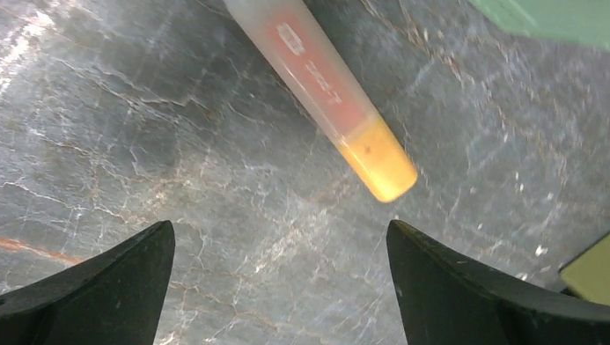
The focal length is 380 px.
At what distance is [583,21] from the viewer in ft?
0.423

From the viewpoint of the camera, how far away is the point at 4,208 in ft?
0.501

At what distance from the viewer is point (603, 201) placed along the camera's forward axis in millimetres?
261

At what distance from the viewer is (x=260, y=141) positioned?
6.78 inches

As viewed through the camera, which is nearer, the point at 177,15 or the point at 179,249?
the point at 177,15

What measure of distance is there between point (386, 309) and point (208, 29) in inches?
7.93

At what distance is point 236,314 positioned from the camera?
0.216 meters

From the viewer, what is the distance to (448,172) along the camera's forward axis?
212mm

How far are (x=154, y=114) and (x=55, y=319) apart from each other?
101mm

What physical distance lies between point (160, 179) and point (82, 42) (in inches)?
2.45

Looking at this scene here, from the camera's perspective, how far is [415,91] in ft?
0.600

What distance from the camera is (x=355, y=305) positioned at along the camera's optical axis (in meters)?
0.241

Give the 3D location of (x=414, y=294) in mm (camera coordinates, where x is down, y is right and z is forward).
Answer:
(39, 35, 121)

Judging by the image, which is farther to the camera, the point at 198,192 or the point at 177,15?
the point at 198,192

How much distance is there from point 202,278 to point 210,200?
0.049 m

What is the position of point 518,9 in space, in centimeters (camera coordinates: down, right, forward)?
(-6.1, 8.0, 14.8)

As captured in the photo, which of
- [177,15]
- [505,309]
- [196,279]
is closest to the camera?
[505,309]

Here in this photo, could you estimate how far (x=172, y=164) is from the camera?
16.5 centimetres

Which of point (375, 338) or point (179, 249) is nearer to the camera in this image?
point (179, 249)

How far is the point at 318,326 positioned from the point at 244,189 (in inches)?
4.49

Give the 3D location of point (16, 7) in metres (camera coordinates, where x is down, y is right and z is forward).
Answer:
(-0.056, -0.098, 0.125)

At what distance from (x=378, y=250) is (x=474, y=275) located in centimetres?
13.1

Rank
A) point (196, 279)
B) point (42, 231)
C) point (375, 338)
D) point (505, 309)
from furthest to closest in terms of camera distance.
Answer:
point (375, 338) → point (196, 279) → point (42, 231) → point (505, 309)
